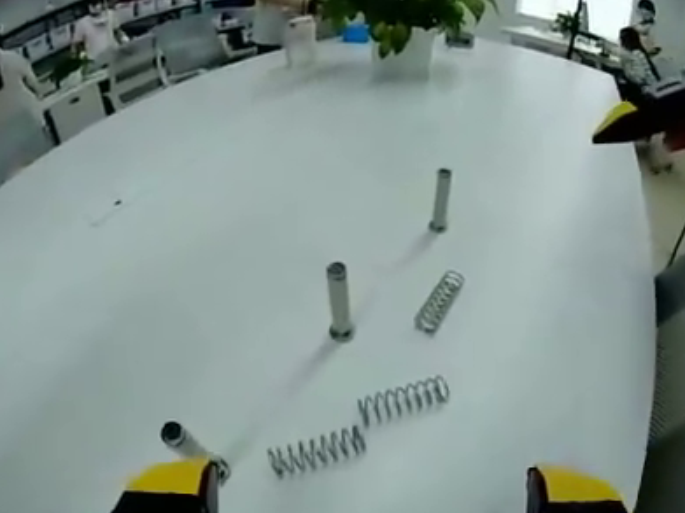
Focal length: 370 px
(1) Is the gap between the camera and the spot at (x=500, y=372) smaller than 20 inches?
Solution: yes
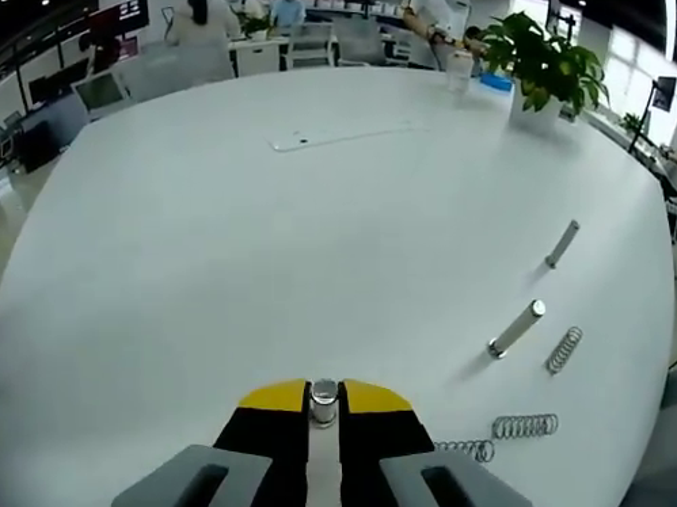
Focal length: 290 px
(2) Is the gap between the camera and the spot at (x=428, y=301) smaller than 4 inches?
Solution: no
